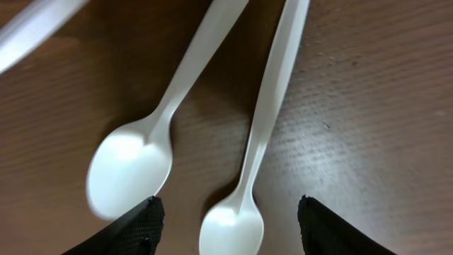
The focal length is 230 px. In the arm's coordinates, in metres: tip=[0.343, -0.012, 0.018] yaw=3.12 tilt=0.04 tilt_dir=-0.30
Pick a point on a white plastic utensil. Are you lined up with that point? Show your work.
White plastic utensil: pixel (47, 13)
Where the gripper would land: (228, 163)
Gap right in the image: about -0.075 m
Gap up in the image: about 0.073 m
Image right, in the arm's axes = (cos(yaw), sin(yaw)) = (cos(3.12), sin(3.12)) = (-1.000, 0.022)
Image up, in the arm's axes = (-sin(yaw), cos(yaw)) = (-0.022, -1.000)
Move = gap right * image right + gap up * image up = -0.075 * (-1.000, 0.022) + 0.073 * (-0.022, -1.000) = (0.073, -0.075) m
Target = tip + move = (0.343, -0.012) + (0.073, -0.075) = (0.416, -0.087) m
Distance to move = sqrt(0.073^2 + (-0.075)^2) = 0.105 m
Lined up (within 0.02 m)? 0.105 >= 0.02, so no
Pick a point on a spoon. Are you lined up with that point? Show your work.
Spoon: pixel (132, 159)
Where the gripper would land: (228, 163)
Gap right in the image: about -0.048 m
Gap up in the image: about 0.008 m
Image right, in the arm's axes = (cos(yaw), sin(yaw)) = (cos(3.12), sin(3.12)) = (-1.000, 0.022)
Image up, in the arm's axes = (-sin(yaw), cos(yaw)) = (-0.022, -1.000)
Move = gap right * image right + gap up * image up = -0.048 * (-1.000, 0.022) + 0.008 * (-0.022, -1.000) = (0.048, -0.009) m
Target = tip + move = (0.343, -0.012) + (0.048, -0.009) = (0.391, -0.021) m
Distance to move = sqrt(0.048^2 + (-0.009)^2) = 0.049 m
Lined up (within 0.02 m)? 0.049 >= 0.02, so no
